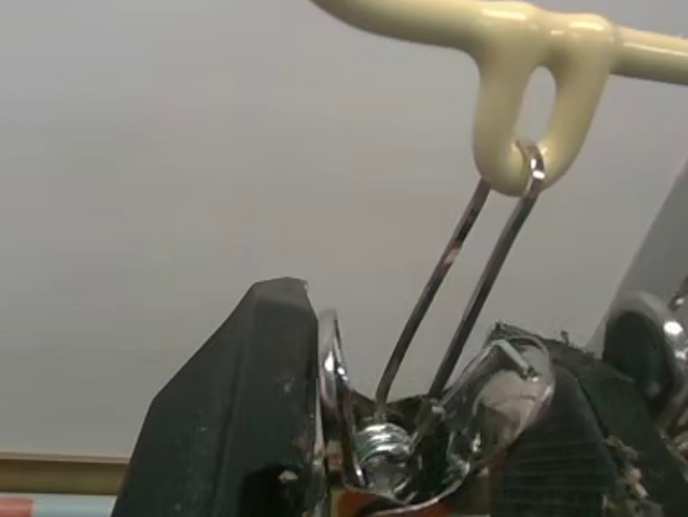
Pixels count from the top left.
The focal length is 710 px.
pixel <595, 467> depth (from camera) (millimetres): 69
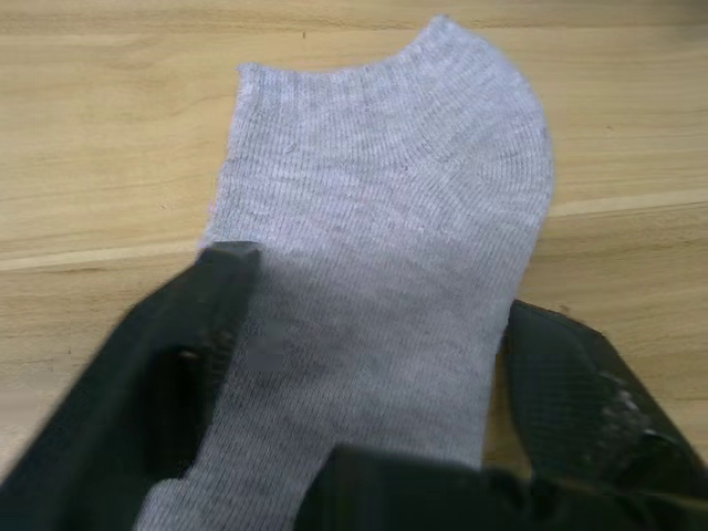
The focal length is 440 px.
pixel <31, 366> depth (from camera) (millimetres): 102
